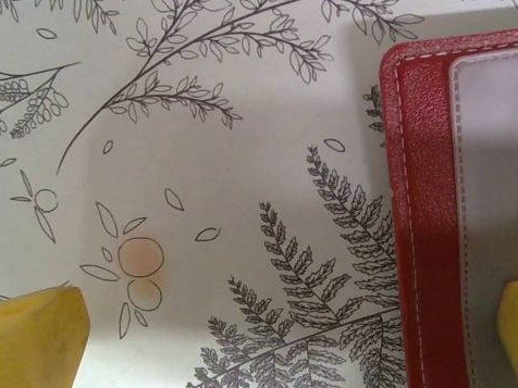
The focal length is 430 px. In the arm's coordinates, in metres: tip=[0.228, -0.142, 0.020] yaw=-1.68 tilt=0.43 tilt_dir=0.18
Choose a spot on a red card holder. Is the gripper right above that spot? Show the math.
Red card holder: at (416, 69)
Where the gripper would land: (301, 286)
Offset right in the picture: about 0.026 m
Offset up in the picture: about 0.050 m
Picture right, in the arm's axes = (cos(yaw), sin(yaw)) = (cos(-1.68), sin(-1.68)) = (-0.109, -0.994)
Picture up, in the arm's axes = (-sin(yaw), cos(yaw)) = (0.994, -0.109)
Move = offset right * picture right + offset up * picture up = 0.026 * (-0.109, -0.994) + 0.050 * (0.994, -0.109) = (0.047, -0.031) m
Target = tip + move = (0.228, -0.142) + (0.047, -0.031) = (0.275, -0.173) m
Length of the move = sqrt(0.047^2 + (-0.031)^2) = 0.056 m
Lined up (within 0.02 m)? 0.056 >= 0.02, so no
